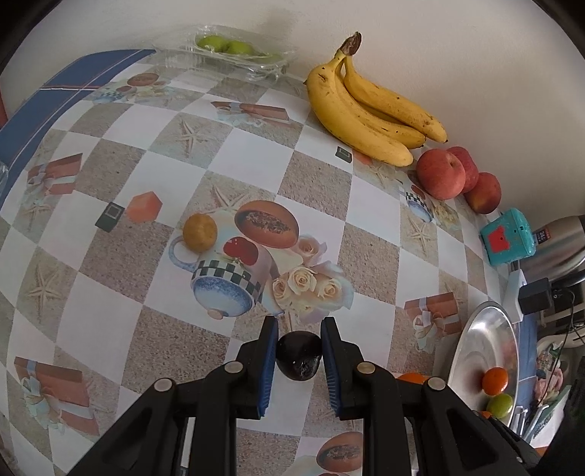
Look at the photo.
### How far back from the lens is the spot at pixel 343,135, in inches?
about 10 inches

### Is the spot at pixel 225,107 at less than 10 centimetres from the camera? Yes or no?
no

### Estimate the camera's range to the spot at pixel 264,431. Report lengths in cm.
about 12 centimetres

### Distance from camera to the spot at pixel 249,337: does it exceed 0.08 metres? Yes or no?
yes

